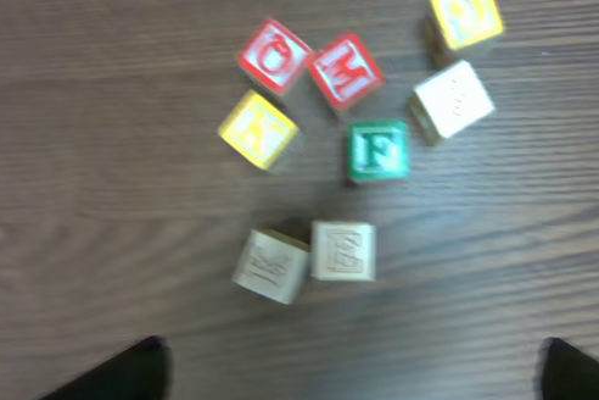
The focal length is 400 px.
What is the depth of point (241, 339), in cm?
24.0
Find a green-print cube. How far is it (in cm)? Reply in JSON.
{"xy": [378, 138], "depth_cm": 20.2}
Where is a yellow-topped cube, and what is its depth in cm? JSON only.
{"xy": [258, 129], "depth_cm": 20.6}
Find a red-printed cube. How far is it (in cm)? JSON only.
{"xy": [275, 55], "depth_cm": 20.4}
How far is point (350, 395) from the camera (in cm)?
23.8
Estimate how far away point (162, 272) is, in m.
0.241
